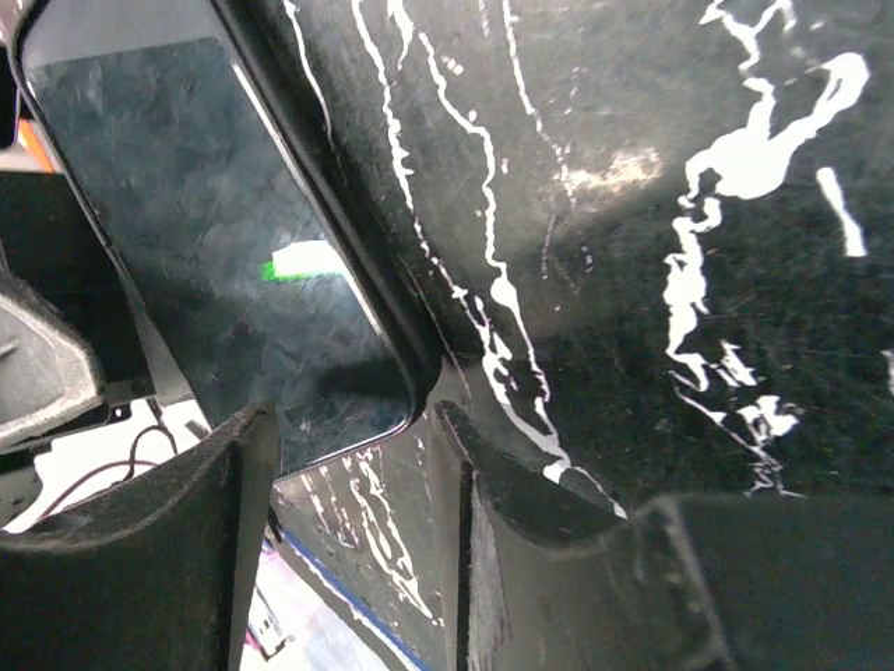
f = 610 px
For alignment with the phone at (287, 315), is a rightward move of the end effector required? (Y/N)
N.
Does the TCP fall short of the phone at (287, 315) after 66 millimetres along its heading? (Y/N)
N.
